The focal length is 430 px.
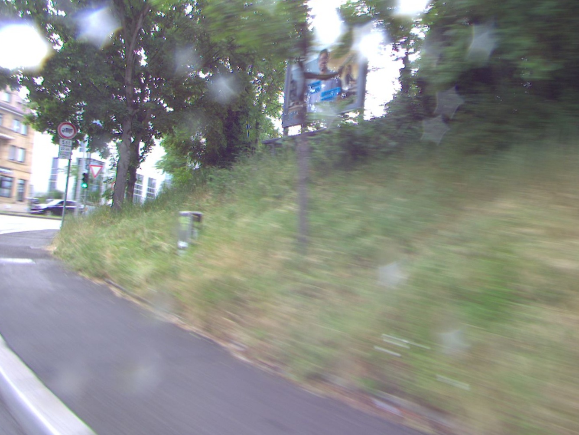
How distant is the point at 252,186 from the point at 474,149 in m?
5.55

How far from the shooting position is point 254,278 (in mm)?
5553

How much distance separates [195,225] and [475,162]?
202 inches

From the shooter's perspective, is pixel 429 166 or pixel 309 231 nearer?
pixel 309 231

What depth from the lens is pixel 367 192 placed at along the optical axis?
27.0 feet

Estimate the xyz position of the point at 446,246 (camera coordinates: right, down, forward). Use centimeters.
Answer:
(190, 34, 507)

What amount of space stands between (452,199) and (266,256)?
311cm

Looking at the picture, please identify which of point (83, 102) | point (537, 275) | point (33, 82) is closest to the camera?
point (537, 275)

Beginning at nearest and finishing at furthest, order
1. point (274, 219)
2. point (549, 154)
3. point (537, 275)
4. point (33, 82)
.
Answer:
1. point (537, 275)
2. point (549, 154)
3. point (274, 219)
4. point (33, 82)

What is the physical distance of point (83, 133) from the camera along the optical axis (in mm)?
19153

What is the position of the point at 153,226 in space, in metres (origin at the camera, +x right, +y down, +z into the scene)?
(-3.39, 0.23, 10.84)

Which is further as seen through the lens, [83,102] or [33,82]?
[83,102]

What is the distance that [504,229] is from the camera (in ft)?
16.5

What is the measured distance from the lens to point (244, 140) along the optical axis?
811 inches

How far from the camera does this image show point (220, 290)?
18.9ft

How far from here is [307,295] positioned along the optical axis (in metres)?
5.40

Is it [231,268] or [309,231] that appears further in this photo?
[309,231]

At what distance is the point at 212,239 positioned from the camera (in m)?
7.68

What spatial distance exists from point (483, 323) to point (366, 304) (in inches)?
45.5

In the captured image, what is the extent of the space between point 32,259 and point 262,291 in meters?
6.72

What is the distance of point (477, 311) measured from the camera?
3.88 meters

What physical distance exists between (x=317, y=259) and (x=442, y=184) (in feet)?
11.0

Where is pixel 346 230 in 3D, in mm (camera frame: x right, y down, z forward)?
(794, 178, 5915)
